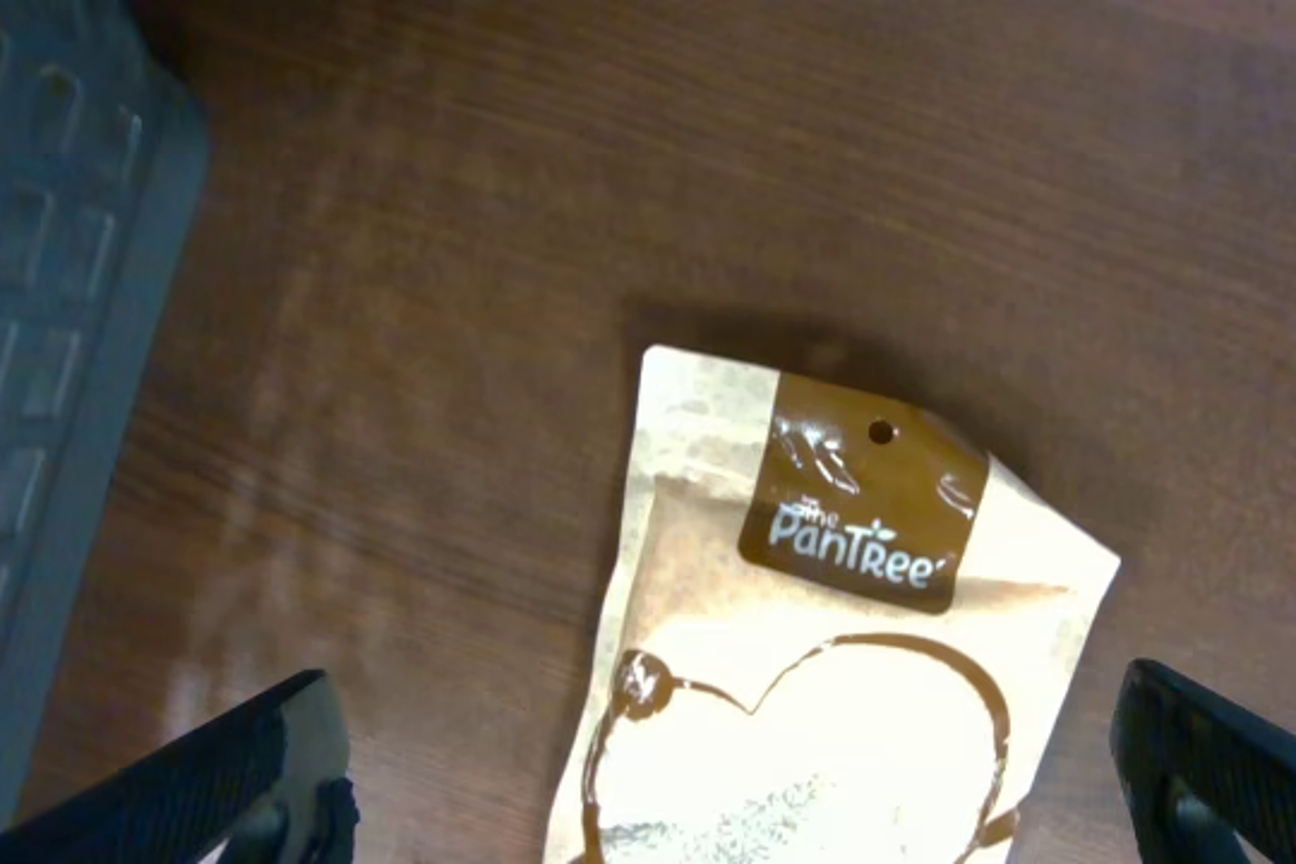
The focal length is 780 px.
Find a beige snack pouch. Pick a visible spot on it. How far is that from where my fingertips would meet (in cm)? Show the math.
Where the fingertips would meet: pixel (726, 709), depth ≈ 9.5 cm
Beige snack pouch: pixel (853, 601), depth ≈ 24.7 cm
Ahead = object depth − fingertip depth = 24.7 − 9.5 = 15.2 cm
Right of the fingertips ≈ 3.8 cm
Down from the fingertips ≈ 1.9 cm
Total distance = √(ahead² + right² + down²) = √(15.2² + 3.8² + 1.9²) = 15.8 cm
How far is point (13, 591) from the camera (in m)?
0.252
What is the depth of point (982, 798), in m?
0.250
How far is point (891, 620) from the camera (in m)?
0.244
